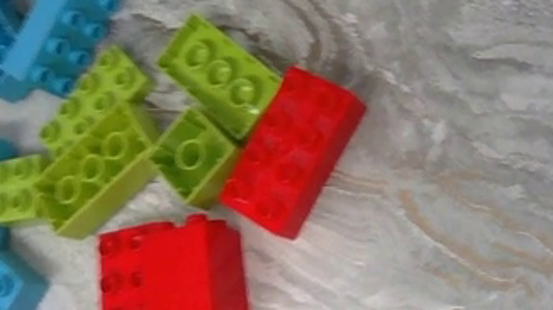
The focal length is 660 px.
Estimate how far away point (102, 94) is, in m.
0.324
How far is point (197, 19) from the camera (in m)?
0.311
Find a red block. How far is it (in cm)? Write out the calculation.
Location: (301, 134)
Endpoints: (254, 220), (329, 84)
Apparent span = sqrt((329 - 254)^2 + (220 - 84)^2) = 155 px
Physical span ≈ 6.1 cm
Depth = focal length * physical span / apparent span = 660 * 6.1 / 155 = 26.0 cm
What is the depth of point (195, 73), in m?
0.308
